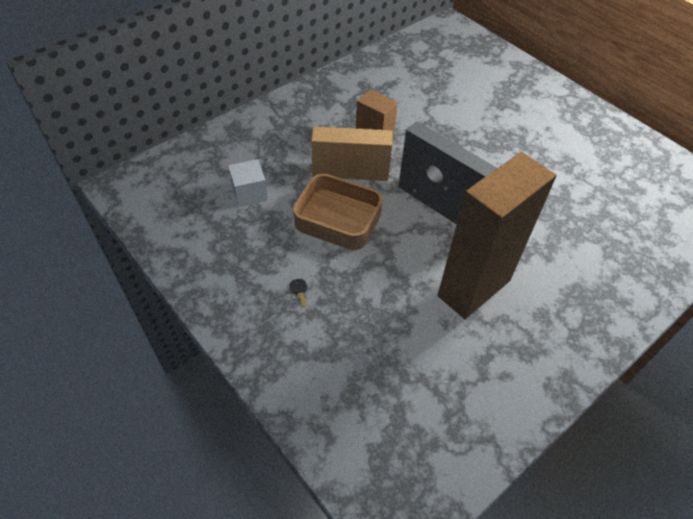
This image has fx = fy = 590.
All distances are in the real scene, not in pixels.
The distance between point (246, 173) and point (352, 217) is 195 mm.
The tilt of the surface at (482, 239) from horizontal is 90 deg.
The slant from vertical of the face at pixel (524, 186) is 90 deg.
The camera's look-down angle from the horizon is 53 deg.
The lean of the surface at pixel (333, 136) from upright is 89 deg.
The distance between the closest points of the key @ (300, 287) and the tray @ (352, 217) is 87 mm.
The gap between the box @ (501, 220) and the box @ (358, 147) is 229 mm.
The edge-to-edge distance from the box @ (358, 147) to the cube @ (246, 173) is 91 mm.
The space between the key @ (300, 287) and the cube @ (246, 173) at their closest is 179 mm.
